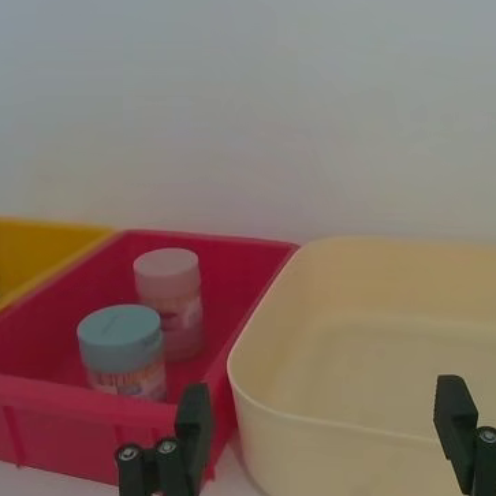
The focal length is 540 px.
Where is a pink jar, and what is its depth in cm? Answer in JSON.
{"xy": [166, 273], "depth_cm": 39.8}
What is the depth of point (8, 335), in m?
0.372
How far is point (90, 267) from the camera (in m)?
0.458
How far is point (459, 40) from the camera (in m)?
0.445
